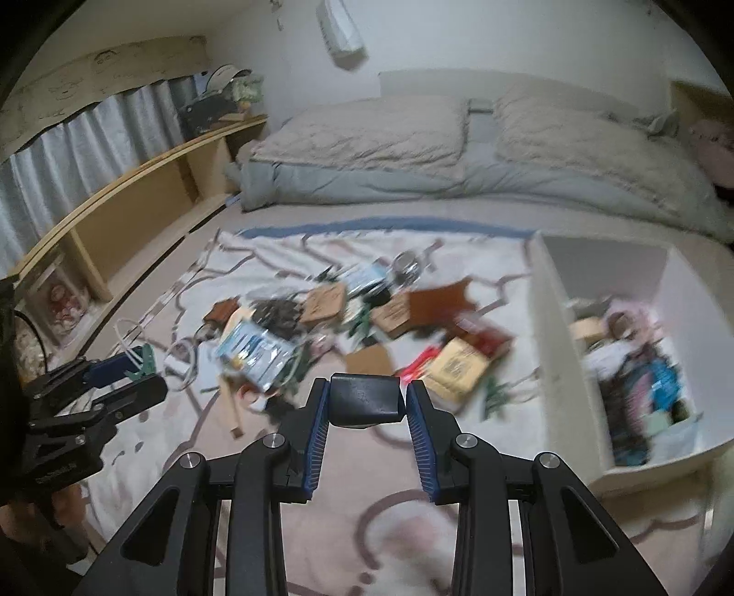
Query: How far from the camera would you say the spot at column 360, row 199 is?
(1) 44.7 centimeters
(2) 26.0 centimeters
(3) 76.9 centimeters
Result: 3
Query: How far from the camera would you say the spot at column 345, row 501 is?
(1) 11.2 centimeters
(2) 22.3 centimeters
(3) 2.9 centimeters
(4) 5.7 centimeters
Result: 2
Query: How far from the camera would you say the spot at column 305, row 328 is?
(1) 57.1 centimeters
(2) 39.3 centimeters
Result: 2
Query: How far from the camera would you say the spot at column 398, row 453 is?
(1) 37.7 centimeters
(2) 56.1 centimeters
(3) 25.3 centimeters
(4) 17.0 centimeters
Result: 3
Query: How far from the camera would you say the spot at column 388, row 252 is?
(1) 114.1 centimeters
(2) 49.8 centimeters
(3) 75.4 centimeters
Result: 2
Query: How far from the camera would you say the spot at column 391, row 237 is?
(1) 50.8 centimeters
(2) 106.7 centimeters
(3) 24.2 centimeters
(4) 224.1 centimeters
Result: 1
